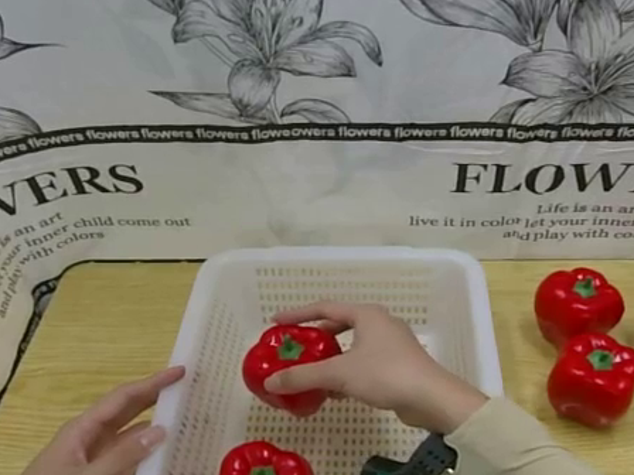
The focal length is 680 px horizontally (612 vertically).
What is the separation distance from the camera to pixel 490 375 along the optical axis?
53.2 centimetres

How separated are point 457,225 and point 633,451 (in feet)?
0.99

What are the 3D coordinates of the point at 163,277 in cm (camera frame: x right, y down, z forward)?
(-17.8, 5.2, 80.3)

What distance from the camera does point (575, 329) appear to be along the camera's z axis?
23.92 inches

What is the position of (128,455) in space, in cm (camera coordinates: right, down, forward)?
(-13.6, 17.6, 49.3)

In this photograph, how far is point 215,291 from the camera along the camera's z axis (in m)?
0.65

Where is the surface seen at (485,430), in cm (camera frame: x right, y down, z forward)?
(10.0, 12.7, 39.4)

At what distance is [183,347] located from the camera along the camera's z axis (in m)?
0.59

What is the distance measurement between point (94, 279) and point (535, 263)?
19.76 inches

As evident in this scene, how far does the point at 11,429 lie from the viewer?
0.65 metres

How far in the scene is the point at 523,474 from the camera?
38.5cm

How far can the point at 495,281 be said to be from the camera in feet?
2.46

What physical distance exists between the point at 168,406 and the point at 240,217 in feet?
0.93

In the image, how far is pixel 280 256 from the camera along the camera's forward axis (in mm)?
678

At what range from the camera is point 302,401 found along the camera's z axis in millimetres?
545
